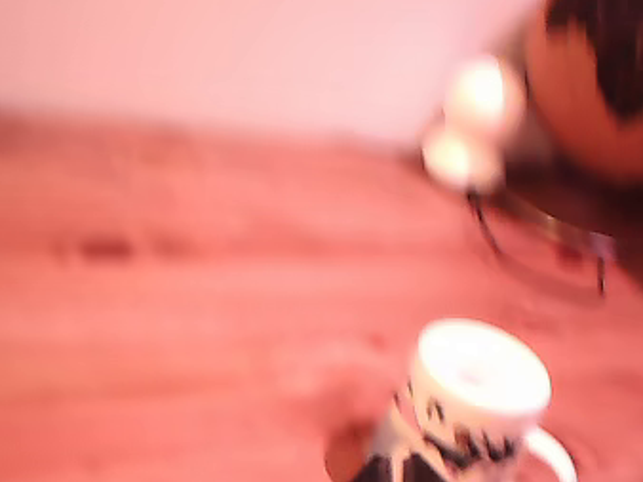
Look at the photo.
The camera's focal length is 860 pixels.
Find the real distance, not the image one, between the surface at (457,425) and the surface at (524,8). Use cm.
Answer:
57.1 centimetres.
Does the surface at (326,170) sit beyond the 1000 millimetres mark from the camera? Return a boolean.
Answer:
False
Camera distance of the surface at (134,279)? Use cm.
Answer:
55.6 centimetres.
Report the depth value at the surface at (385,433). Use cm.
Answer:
45.0 centimetres.
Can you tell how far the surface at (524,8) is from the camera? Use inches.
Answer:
34.0 inches.
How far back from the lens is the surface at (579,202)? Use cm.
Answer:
85.2 centimetres.
